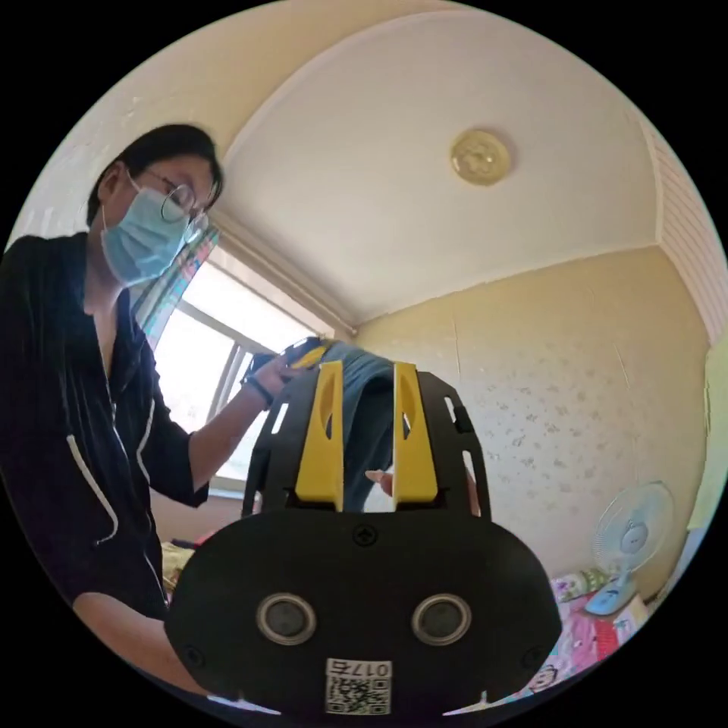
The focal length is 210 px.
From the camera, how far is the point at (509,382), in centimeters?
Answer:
That's 127.9 cm.
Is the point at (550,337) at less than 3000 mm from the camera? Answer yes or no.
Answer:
Yes.
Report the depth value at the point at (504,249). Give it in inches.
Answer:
Around 52.6 in.
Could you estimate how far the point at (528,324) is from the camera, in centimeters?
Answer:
131.3 cm.
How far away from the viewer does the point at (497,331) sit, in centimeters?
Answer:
Somewhere near 147.0 cm.
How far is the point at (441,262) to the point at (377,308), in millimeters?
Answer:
About 896 mm, straight-line.
